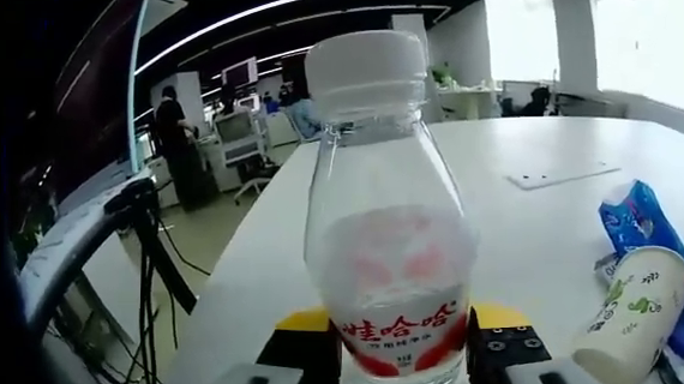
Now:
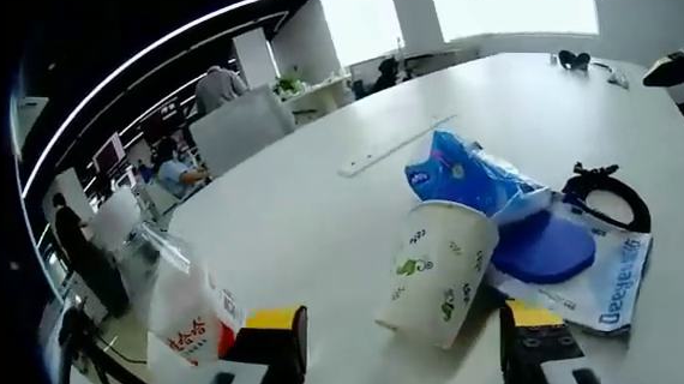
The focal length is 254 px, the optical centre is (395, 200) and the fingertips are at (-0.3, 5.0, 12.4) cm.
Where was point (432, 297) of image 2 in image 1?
[652, 340]
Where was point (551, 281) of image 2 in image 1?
out of view
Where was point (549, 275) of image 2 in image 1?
out of view
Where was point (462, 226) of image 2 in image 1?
[680, 281]
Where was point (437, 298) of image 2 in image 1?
[654, 343]
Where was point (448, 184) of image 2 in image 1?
[633, 235]
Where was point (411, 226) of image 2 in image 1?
[640, 266]
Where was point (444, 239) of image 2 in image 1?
[670, 288]
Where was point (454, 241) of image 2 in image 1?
[676, 292]
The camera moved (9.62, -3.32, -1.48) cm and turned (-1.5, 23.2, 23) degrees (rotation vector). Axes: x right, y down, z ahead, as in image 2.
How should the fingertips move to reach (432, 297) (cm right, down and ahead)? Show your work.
Match in image 1: (652, 340)
Lens distortion: too large to triangulate
Estimated depth ≈ 13.0 cm
Right of the camera ≈ 2.0 cm
Down from the camera ≈ 5.2 cm
Offset = (right, down, depth) - fingertips = (2.0, 5.2, 13.0) - (-0.3, 5.0, 12.4) = (2.3, 0.2, 0.6) cm
Between the fingers? maybe
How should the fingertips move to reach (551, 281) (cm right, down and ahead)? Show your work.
Match in image 1: out of view, so can't triangulate
Estimated depth ≈ 15.8 cm
Right of the camera ≈ 11.7 cm
Down from the camera ≈ 6.1 cm
Offset = (right, down, depth) - fingertips = (11.7, 6.1, 15.8) - (-0.3, 5.0, 12.4) = (12.0, 1.1, 3.4) cm
Between the fingers? no
